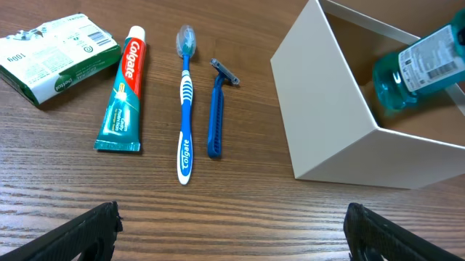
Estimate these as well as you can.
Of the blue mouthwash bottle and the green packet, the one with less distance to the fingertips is the green packet.
